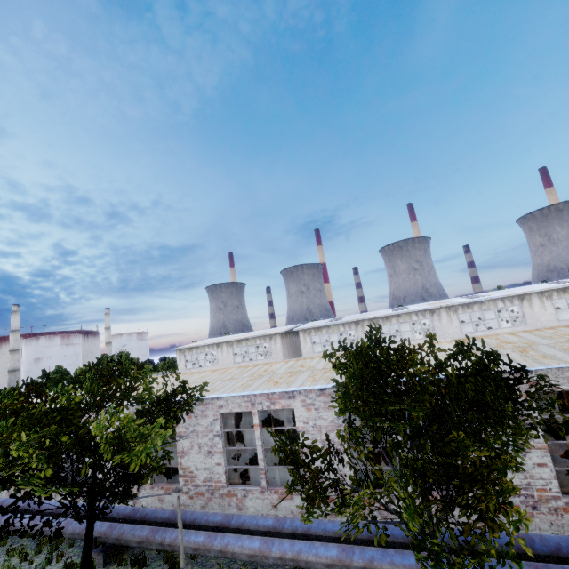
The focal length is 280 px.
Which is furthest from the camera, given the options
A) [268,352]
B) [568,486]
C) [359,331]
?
[268,352]

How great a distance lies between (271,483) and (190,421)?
15.2 feet

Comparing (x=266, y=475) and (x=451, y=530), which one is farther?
(x=266, y=475)

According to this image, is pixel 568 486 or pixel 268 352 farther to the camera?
pixel 268 352

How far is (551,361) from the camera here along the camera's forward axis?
9.54 meters

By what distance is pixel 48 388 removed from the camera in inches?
1944

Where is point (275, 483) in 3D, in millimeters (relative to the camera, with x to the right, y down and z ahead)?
(-415, 8840, 12656)

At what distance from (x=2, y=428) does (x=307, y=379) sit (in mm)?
10214

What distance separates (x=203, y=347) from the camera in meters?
40.0

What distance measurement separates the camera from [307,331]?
3503cm

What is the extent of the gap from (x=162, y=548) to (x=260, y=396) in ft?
19.1

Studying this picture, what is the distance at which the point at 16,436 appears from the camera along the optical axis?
7918mm

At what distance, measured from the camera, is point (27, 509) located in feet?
25.4

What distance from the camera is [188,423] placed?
1370cm

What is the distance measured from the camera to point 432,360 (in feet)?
40.2

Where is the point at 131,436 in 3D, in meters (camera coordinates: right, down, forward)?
(-4.15, 4.13, 7.70)

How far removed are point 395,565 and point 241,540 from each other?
454 cm

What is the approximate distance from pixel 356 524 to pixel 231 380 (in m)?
11.1

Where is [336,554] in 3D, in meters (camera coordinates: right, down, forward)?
(1.43, 7.39, 7.80)

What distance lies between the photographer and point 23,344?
75875 mm

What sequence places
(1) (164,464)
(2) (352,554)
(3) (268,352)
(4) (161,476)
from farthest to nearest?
(3) (268,352) > (4) (161,476) > (1) (164,464) > (2) (352,554)

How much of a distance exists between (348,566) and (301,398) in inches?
206

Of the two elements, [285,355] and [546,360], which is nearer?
[546,360]
